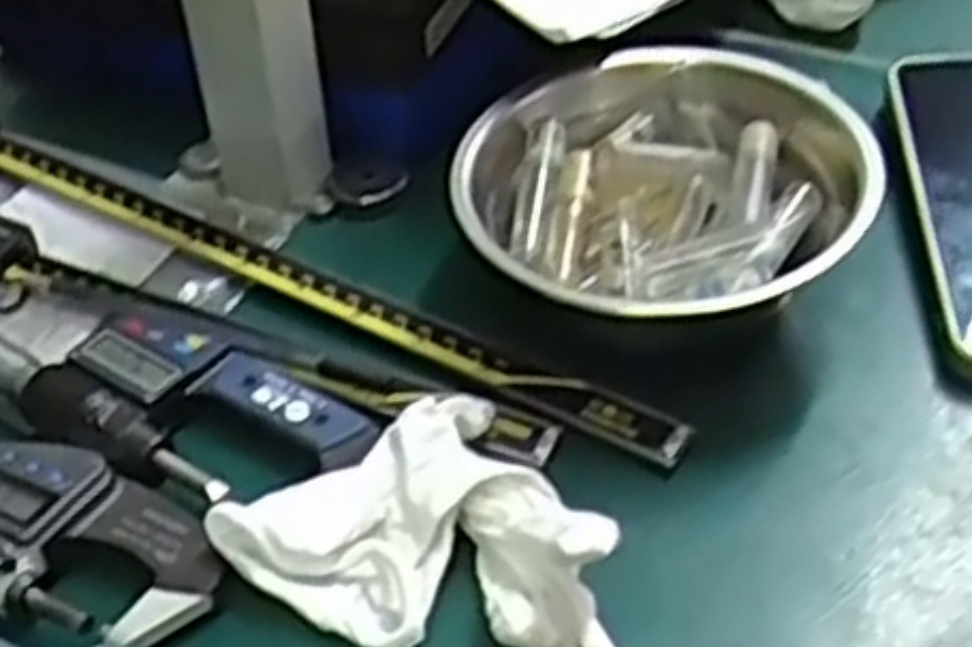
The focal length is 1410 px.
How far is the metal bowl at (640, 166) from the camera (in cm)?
45.1
